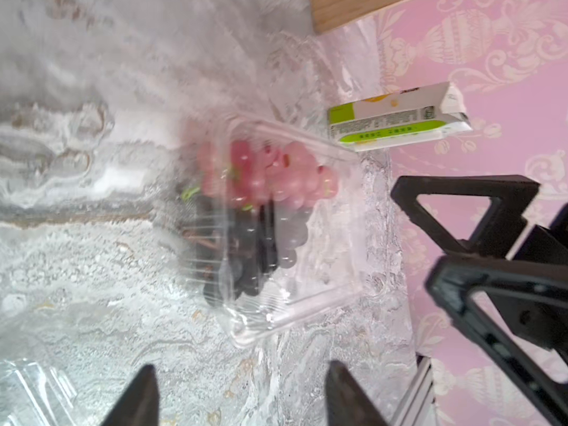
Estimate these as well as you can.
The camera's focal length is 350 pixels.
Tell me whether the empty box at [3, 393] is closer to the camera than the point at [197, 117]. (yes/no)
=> Yes
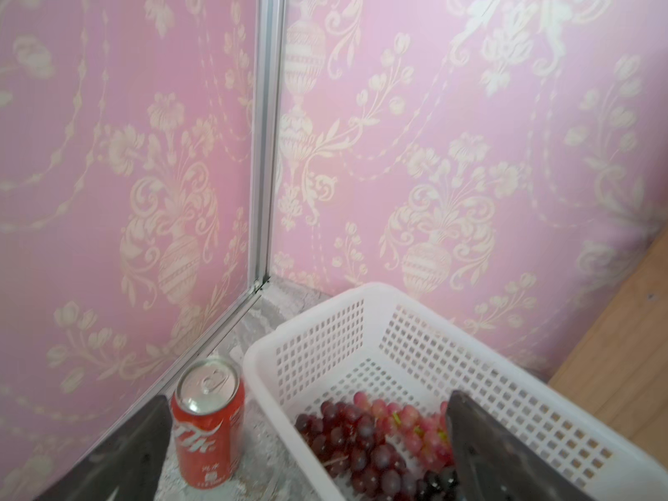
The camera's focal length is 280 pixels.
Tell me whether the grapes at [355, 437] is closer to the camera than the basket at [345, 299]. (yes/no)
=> Yes
